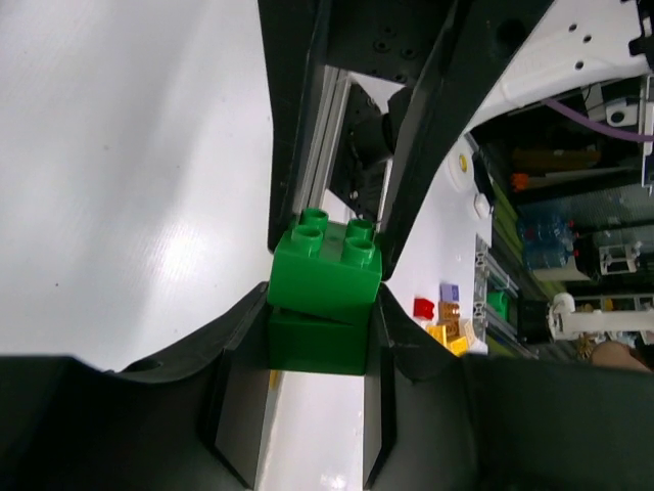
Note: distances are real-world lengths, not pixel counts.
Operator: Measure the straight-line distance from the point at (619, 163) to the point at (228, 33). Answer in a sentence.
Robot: The straight-line distance between the point at (619, 163) and the point at (228, 33) is 4431 mm.
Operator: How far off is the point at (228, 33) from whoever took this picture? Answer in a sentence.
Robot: The photo places the point at (228, 33) at a depth of 435 mm.
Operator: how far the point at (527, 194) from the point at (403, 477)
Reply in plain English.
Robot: Straight-line distance, the point at (527, 194) to the point at (403, 477): 4595 mm.
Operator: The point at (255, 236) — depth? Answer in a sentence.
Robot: From the viewpoint of this photo, the point at (255, 236) is 428 mm away.
